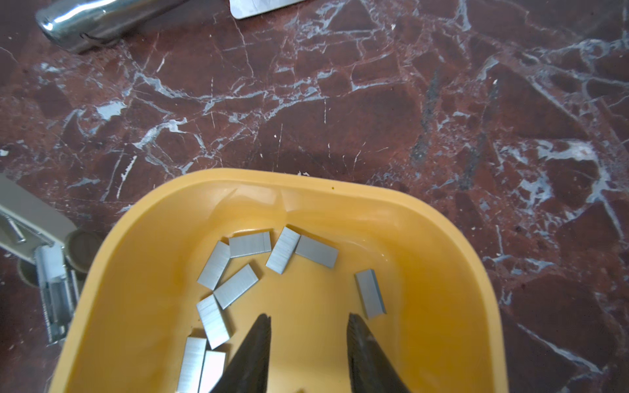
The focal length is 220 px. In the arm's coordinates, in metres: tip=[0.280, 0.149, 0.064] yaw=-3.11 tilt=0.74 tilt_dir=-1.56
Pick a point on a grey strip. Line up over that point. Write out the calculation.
Grey strip: at (282, 251)
Spot straight below the gripper: (303, 303)
Gap right in the image: about -0.014 m
Gap up in the image: about 0.031 m
Image right, in the arm's axes = (cos(yaw), sin(yaw)) = (cos(-3.11), sin(-3.11)) = (-1.000, -0.032)
Image up, in the arm's axes = (-sin(yaw), cos(yaw)) = (0.032, -1.000)
Move = gap right * image right + gap up * image up = -0.014 * (-1.000, -0.032) + 0.031 * (0.032, -1.000) = (0.015, -0.031) m
New position = tip + move = (0.280, 0.149) + (0.015, -0.031) = (0.295, 0.118) m
Length of the move = sqrt(0.015^2 + (-0.031)^2) = 0.034 m
Already lined up (within 0.02 m)? 0.034 >= 0.02, so no
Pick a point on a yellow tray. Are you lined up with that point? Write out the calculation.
Yellow tray: at (437, 333)
Spot straight below the gripper: (303, 303)
Gap right in the image: about 0.069 m
Gap up in the image: about -0.009 m
Image right, in the arm's axes = (cos(yaw), sin(yaw)) = (cos(-3.11), sin(-3.11)) = (-1.000, -0.032)
Image up, in the arm's axes = (-sin(yaw), cos(yaw)) = (0.032, -1.000)
Move = gap right * image right + gap up * image up = 0.069 * (-1.000, -0.032) + (-0.009) * (0.032, -1.000) = (-0.069, 0.007) m
New position = tip + move = (0.280, 0.149) + (-0.069, 0.007) = (0.211, 0.156) m
Length of the move = sqrt((-0.069)^2 + 0.007^2) = 0.069 m
Lined up (within 0.02 m)? 0.069 >= 0.02, so no
